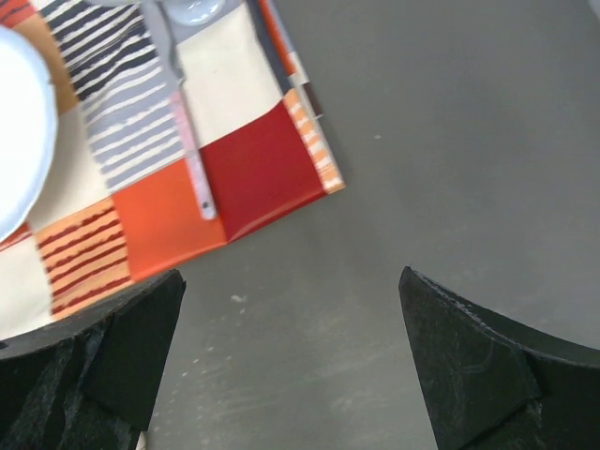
Estimate the depth separation of the point at x=79, y=172 relative to the point at x=437, y=146. -> Roughly 0.066 meters
Estimate the depth separation of the point at x=181, y=363 relative to the point at x=47, y=335. -> Roughly 0.231 meters
Which of the point at x=557, y=119 and the point at x=187, y=232 is at the greater distance from the camera? -> The point at x=187, y=232
Tell me how far into the scene the point at x=381, y=242 sits, measured from the camera. -> Roughly 0.279 meters
